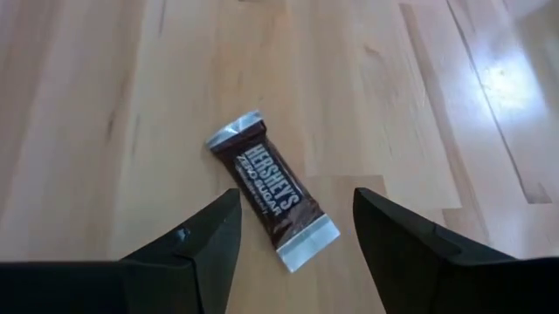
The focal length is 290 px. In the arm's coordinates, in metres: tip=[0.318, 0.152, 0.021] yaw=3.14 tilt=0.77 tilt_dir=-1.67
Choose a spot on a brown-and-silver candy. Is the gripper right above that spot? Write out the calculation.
Brown-and-silver candy: pixel (272, 189)
Where the gripper would land: (295, 216)
Offset right in the image: about -0.011 m
Offset up in the image: about 0.013 m
Image right, in the arm's axes = (cos(yaw), sin(yaw)) = (cos(3.14), sin(3.14)) = (-1.000, 0.002)
Image up, in the arm's axes = (-sin(yaw), cos(yaw)) = (-0.002, -1.000)
Move = offset right * image right + offset up * image up = -0.011 * (-1.000, 0.002) + 0.013 * (-0.002, -1.000) = (0.011, -0.013) m
New position = tip + move = (0.318, 0.152) + (0.011, -0.013) = (0.329, 0.139) m
Distance to move = sqrt(0.011^2 + (-0.013)^2) = 0.017 m
Lined up (within 0.02 m)? 0.017 < 0.02, so yes
